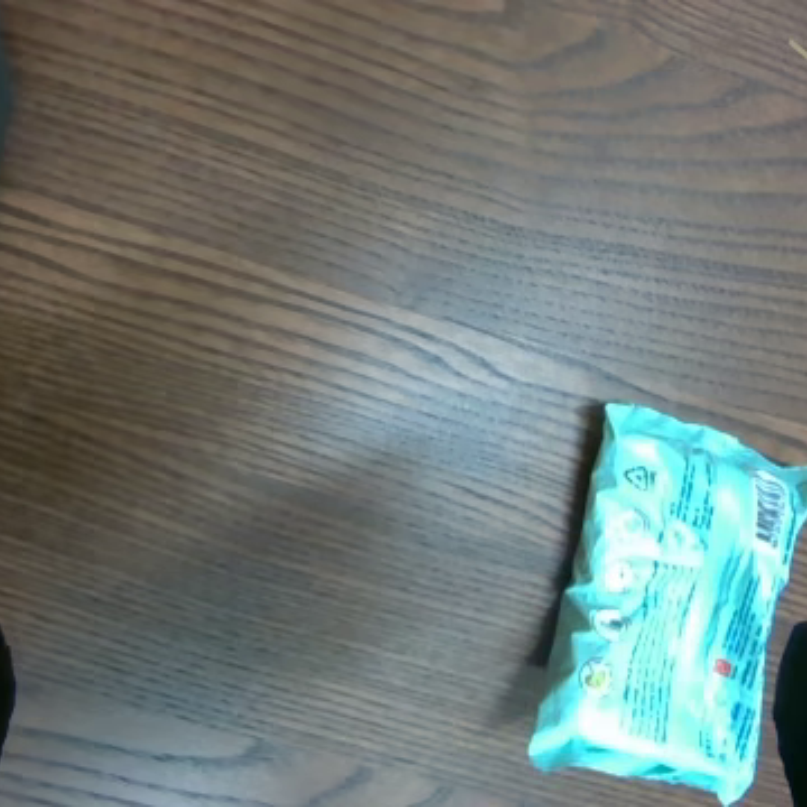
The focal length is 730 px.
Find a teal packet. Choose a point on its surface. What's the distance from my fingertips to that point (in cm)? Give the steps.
Where the fingertips would meet: at (376, 664), depth ≈ 9.5 cm
Teal packet: at (698, 514), depth ≈ 25.0 cm
Forward = object depth - fingertip depth = 25.0 - 9.5 = 15.5 cm
Right of the fingertips ≈ 10.9 cm
Down from the fingertips ≈ 0.3 cm
Distance = sqrt(forward^2 + right^2 + down^2) = sqrt(15.5^2 + 10.9^2 + 0.3^2) = 19.0 cm
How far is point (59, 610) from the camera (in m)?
0.255
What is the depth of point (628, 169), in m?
0.273
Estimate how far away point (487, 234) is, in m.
0.268
